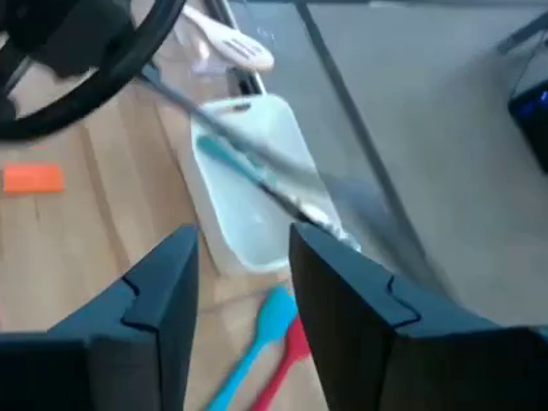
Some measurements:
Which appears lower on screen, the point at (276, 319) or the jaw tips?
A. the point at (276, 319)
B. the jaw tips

A

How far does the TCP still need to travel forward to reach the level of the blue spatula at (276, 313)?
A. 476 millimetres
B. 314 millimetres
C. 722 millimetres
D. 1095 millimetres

B

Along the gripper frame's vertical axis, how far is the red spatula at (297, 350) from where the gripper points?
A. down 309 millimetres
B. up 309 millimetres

A

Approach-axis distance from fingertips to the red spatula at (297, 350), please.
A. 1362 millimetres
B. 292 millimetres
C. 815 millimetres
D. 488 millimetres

B

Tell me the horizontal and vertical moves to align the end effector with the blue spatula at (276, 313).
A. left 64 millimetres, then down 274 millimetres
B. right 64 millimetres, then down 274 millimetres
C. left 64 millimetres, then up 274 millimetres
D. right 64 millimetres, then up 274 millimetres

B

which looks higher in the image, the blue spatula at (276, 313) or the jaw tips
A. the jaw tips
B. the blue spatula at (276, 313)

A

